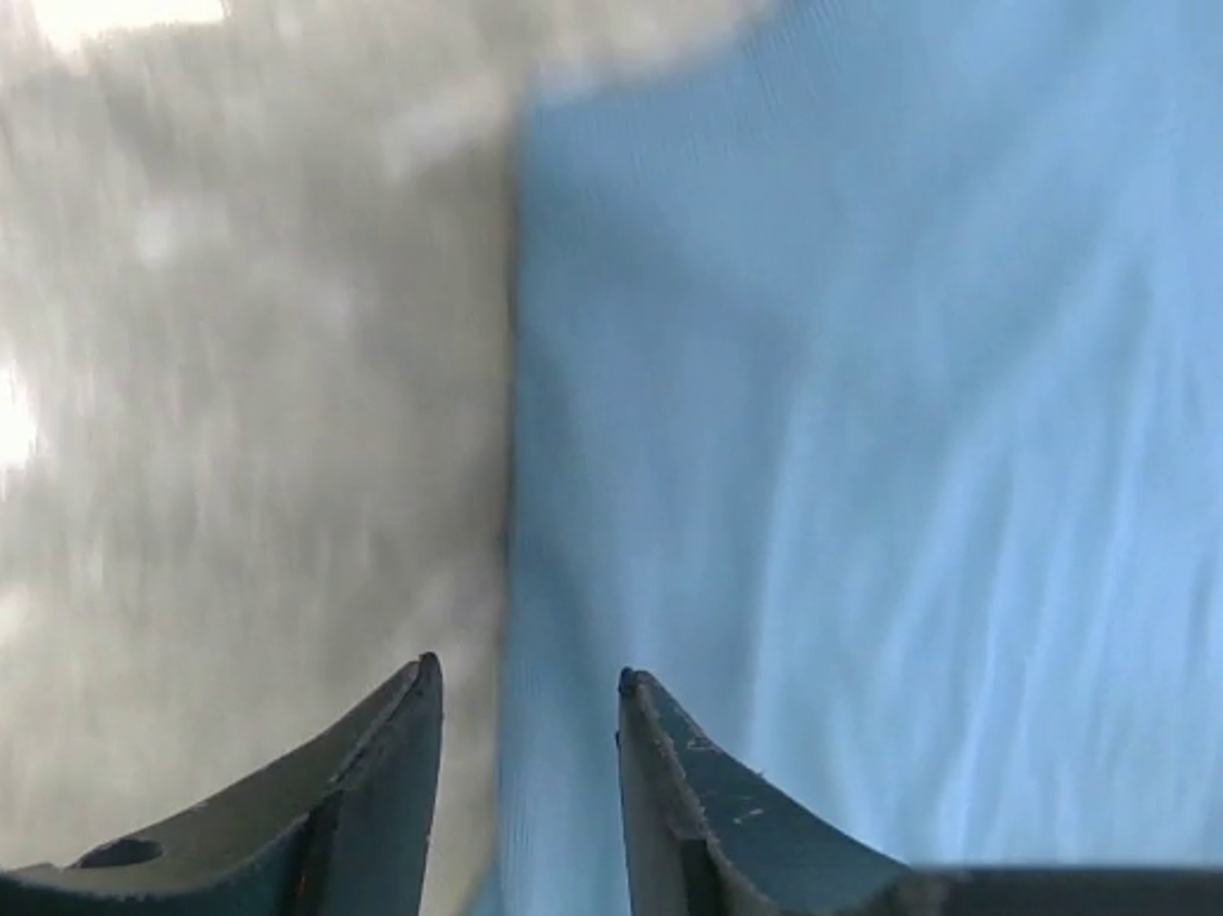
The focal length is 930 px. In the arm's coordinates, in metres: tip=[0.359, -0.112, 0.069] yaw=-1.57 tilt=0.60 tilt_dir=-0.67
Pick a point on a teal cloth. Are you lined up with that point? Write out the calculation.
Teal cloth: pixel (926, 300)
Where the gripper would land if lowered straight down: (434, 553)
Gap right in the picture ≈ 0.117 m
Gap up in the picture ≈ 0.048 m
Picture right, in the arm's axes = (cos(yaw), sin(yaw)) = (cos(-1.57), sin(-1.57)) = (0.001, -1.000)
Picture up, in the arm's axes = (-sin(yaw), cos(yaw)) = (1.000, 0.001)
Move = gap right × picture right + gap up × picture up = 0.117 × (0.001, -1.000) + 0.048 × (1.000, 0.001) = (0.048, -0.117) m
Target = tip + move = (0.359, -0.112) + (0.048, -0.117) = (0.407, -0.229) m
Length of the move = √(0.048² + (-0.117)²) = 0.126 m
Lined up (within 0.02 m)? 0.126 ≥ 0.02, so no
